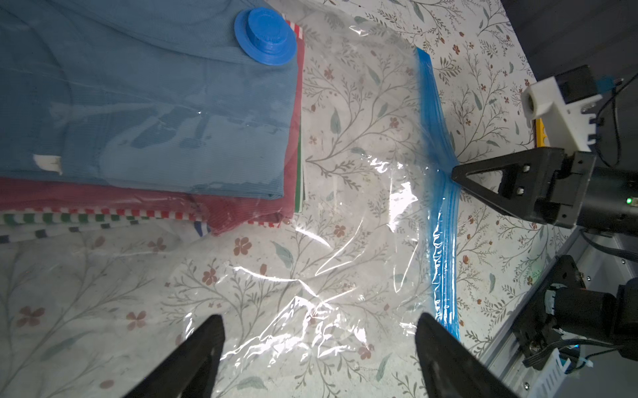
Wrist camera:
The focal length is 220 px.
fingertip distance (the cap at pixel <264, 35>):
196 mm
